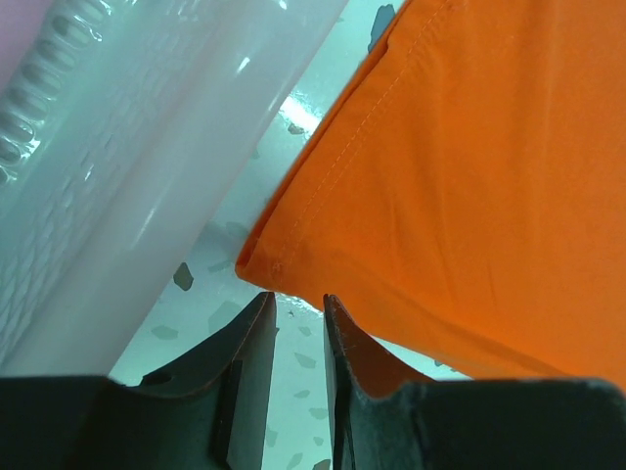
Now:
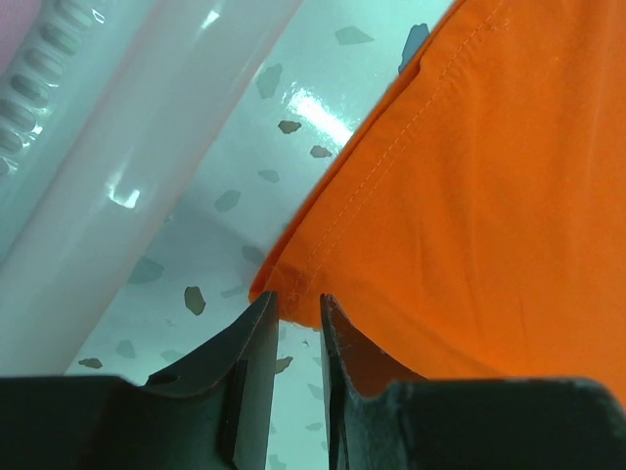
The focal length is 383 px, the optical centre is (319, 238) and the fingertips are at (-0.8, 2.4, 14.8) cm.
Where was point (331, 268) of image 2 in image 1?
[312, 239]
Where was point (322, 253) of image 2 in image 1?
[303, 225]
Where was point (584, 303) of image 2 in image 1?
[547, 265]
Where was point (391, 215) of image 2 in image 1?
[366, 187]
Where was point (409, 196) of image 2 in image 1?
[382, 168]
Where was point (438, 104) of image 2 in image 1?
[406, 80]
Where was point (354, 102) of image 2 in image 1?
[328, 80]
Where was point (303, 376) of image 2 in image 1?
[290, 345]
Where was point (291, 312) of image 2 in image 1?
[276, 281]
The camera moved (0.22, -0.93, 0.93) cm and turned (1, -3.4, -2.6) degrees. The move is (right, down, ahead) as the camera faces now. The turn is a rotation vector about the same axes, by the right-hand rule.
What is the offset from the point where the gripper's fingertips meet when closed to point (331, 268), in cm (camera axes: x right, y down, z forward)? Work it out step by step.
In image 1: (312, 239)
Lens distortion: small
Without the rotation = (312, 239) rotated by (-1, 3.4, 2.6) degrees = (335, 246)
Parallax in y = 246 − 268 = -22 px
Pixels from centre = 246 − 238 = 8 px
Depth = (focal length × move down − pixels from centre × move ahead) ÷ parallax = (383 × (-0.93) − 8 × 0.93) ÷ (-22) = (-356.19 − 7.44) ÷ (-22) = -363.63 ÷ (-22) = 16.5 cm
Right of the camera = (x − centre x) × depth ÷ focal length = (331 − 319) × 16.5 ÷ 383 = 0.5 cm
Down from the camera = (y − centre y) × depth ÷ focal length = (268 − 238) × 16.5 ÷ 383 = 1.3 cm
Offset = (right, down, depth) − fingertips = (0.5, 1.3, 16.5) − (-0.8, 2.4, 14.8) = (1.3, -1.1, 1.7) cm
Would closing now pinch that exact spot? no
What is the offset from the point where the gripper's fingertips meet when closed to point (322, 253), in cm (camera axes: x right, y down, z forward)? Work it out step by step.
In image 1: (303, 225)
Lens distortion: small
Without the rotation = (303, 225) rotated by (-1, 3.4, 2.6) degrees = (326, 231)
Parallax in y = 231 − 253 = -22 px
Pixels from centre = 231 − 238 = -7 px
Depth = (focal length × move down − pixels from centre × move ahead) ÷ parallax = (383 × (-0.93) − (-7) × 0.93) ÷ (-22) = (-356.19 − (-6.51)) ÷ (-22) = -349.68 ÷ (-22) = 15.9 cm
Right of the camera = (x − centre x) × depth ÷ focal length = (322 − 319) × 15.9 ÷ 383 = 0.1 cm
Down from the camera = (y − centre y) × depth ÷ focal length = (253 − 238) × 15.9 ÷ 383 = 0.6 cm
Offset = (right, down, depth) − fingertips = (0.1, 0.6, 15.9) − (-0.8, 2.4, 14.8) = (0.9, -1.8, 1.1) cm
Would closing now pinch that exact spot? no
